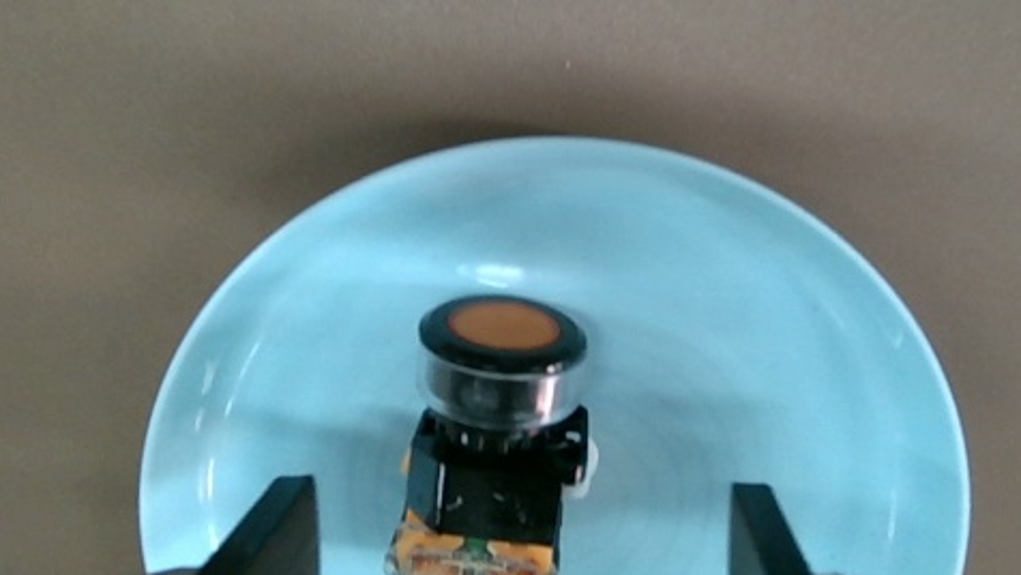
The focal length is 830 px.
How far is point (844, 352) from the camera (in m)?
0.19
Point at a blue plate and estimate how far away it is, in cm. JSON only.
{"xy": [758, 357], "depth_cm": 19.1}
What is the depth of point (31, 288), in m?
0.19
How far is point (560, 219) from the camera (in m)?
0.18
